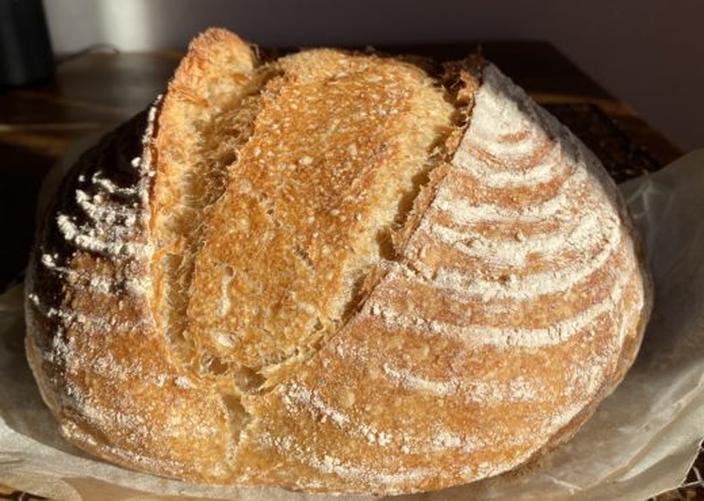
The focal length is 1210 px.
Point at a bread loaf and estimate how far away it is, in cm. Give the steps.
Position in the image: (335, 279)
Edge pixels: (31, 290), (643, 263)
Apparent size = √((643 − 31)² + (290 − 263)²) = 613 px
Physical size ≈ 22.5 cm
Depth = focal length × physical size / apparent size = 1210 × 22.5 / 613 = 44.4 cm
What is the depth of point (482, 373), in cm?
43.0
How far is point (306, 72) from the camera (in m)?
0.499
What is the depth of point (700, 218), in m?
0.544
